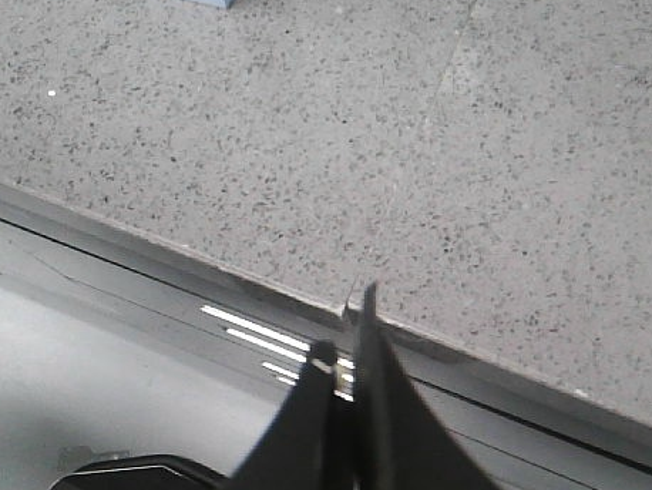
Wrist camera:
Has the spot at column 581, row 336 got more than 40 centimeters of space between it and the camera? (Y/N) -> N.
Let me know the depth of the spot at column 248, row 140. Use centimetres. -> 32.4 centimeters.
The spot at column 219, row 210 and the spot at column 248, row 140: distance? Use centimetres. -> 3.6 centimeters.
